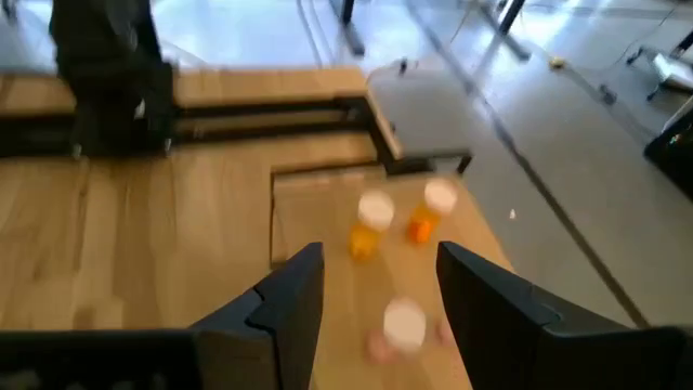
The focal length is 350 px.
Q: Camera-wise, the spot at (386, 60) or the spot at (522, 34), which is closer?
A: spot at (386, 60)
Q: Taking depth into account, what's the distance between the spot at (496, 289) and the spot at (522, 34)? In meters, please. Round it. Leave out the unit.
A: 3.5
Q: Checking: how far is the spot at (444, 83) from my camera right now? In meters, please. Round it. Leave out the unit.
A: 2.3
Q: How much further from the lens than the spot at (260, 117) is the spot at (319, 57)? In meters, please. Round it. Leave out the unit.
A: 1.6
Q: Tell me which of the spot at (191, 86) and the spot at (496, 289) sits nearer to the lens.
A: spot at (496, 289)
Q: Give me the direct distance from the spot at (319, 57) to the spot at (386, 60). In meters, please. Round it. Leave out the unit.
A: 0.5
